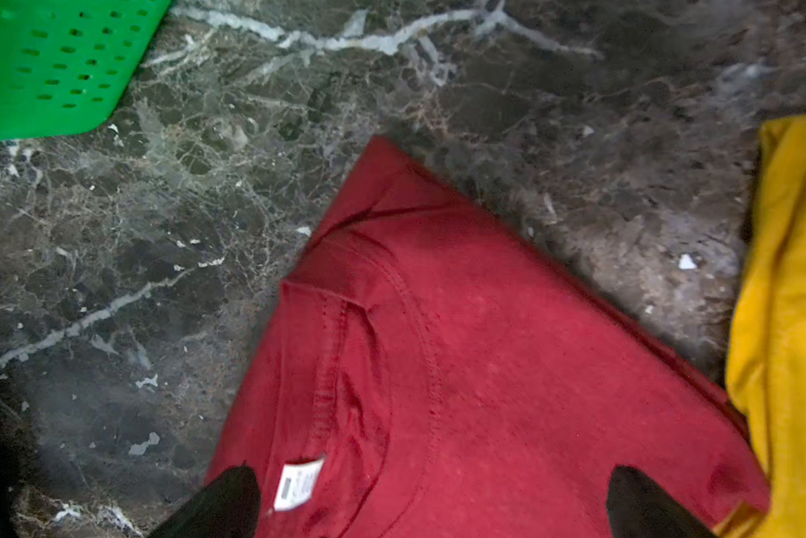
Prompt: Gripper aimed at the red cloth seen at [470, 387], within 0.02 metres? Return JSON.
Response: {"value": false}

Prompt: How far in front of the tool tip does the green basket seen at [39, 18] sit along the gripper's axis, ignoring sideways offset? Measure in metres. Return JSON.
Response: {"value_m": 0.086}

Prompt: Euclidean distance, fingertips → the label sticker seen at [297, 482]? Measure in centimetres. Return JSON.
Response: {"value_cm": 10.8}

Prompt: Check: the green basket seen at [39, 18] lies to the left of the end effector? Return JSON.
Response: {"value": true}

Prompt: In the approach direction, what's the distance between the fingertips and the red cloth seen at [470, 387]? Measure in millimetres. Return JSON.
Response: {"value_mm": 65}

